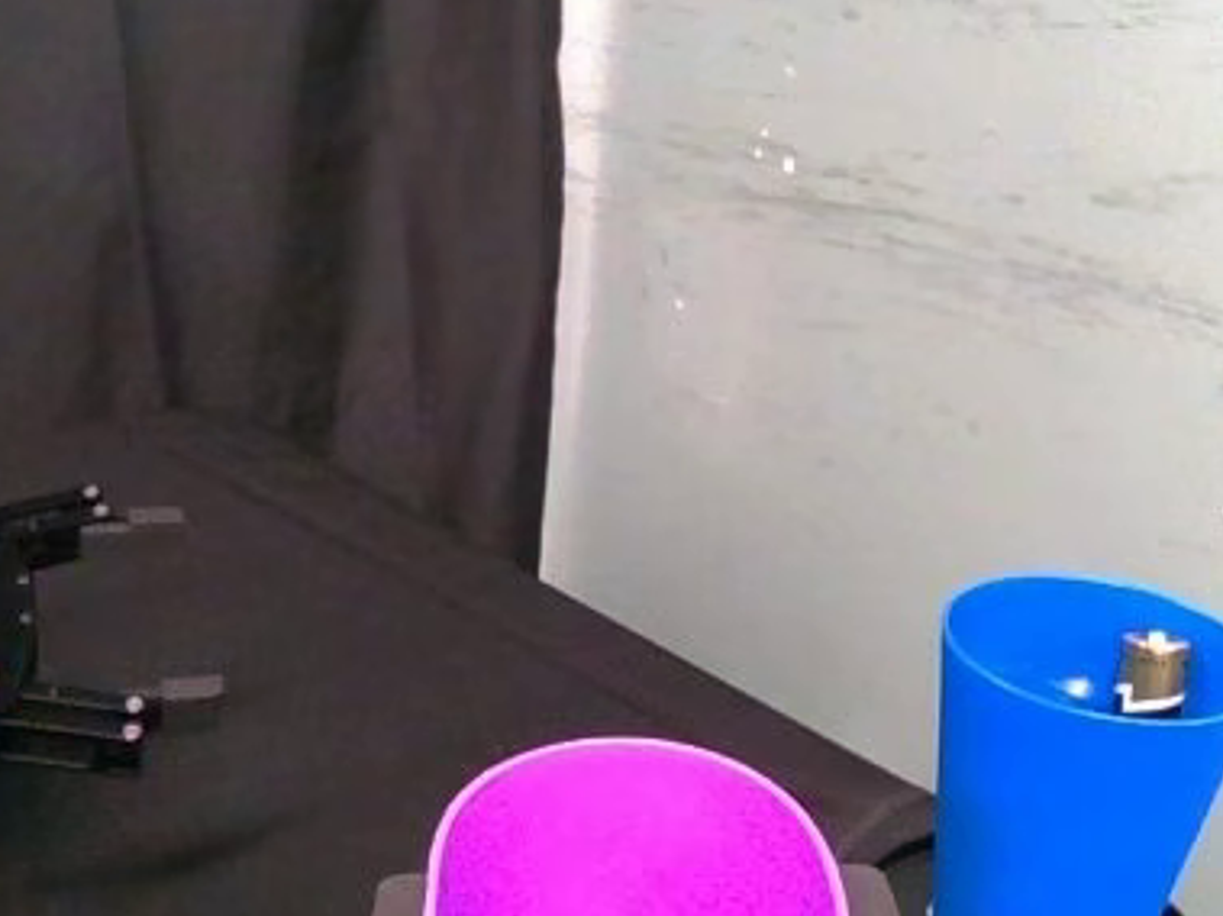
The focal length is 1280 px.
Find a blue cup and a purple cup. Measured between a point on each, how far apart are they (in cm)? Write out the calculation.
Blue cup: at (1072, 798), depth ≈ 24.3 cm
Purple cup: at (637, 901), depth ≈ 16.7 cm
Difference in the image plane ≈ 9.0 cm
Depth difference = 24.3 − 16.7 = 7.6 cm
Distance = √(difference in the image plane² + depth difference²) = √(9.0² + 7.6²) = 11.8 cm
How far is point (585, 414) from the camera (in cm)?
105.0
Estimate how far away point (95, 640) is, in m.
0.599
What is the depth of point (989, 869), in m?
0.265
